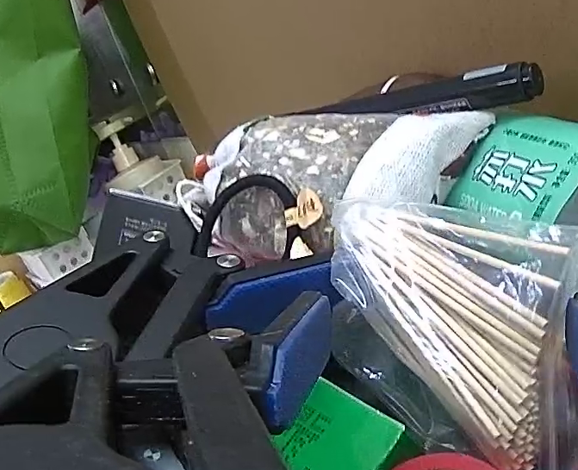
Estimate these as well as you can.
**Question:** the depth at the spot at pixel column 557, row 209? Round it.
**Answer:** 17 cm.

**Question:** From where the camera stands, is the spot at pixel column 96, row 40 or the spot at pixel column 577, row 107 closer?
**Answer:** The spot at pixel column 577, row 107.

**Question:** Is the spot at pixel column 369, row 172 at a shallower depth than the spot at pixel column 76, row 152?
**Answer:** Yes.

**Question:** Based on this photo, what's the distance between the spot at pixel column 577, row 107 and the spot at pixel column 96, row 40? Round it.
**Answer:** 71 cm.

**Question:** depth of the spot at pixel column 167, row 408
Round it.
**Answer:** 10 cm.

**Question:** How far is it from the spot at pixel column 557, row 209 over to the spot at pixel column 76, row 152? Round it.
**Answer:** 54 cm.

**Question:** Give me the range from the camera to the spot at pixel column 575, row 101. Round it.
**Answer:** 24 cm.

